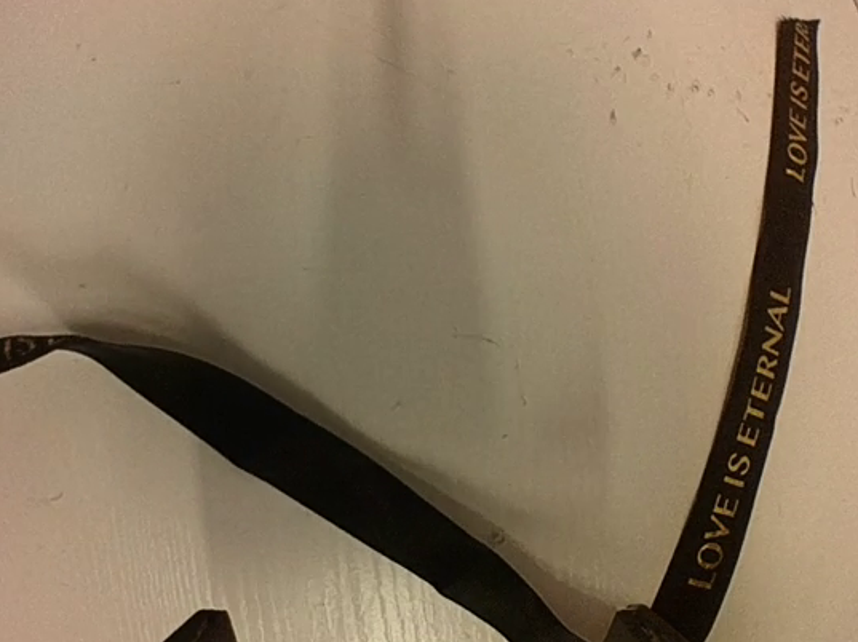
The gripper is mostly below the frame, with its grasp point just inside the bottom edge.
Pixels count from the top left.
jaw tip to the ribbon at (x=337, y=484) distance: 7.9 centimetres
